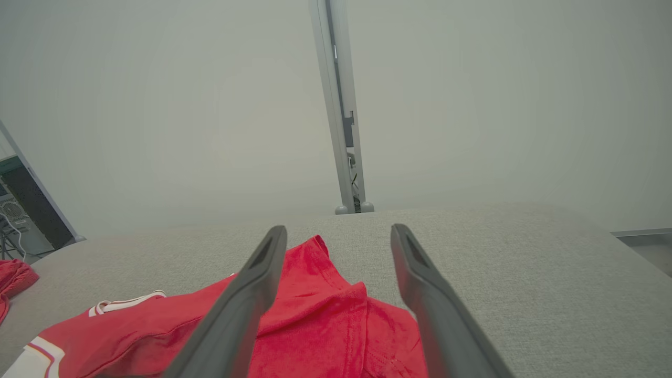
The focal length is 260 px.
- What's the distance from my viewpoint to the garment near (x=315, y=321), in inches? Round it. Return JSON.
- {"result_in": 9}
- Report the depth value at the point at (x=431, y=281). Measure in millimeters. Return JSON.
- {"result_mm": 77}
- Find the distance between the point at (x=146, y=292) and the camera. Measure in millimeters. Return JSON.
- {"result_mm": 338}
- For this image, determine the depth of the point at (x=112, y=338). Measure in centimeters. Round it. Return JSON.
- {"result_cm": 21}
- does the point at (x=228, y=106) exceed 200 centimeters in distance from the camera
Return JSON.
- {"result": false}
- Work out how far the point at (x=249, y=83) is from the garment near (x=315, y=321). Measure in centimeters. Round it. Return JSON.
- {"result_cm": 60}
